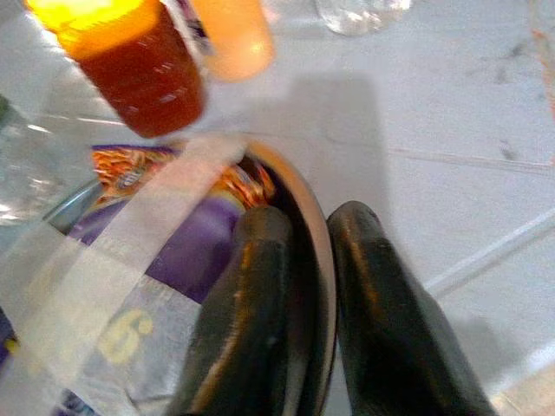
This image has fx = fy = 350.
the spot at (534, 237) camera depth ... 0.12m.
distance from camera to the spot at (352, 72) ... 0.20m.
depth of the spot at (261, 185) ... 0.12m.
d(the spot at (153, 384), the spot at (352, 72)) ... 0.19m.
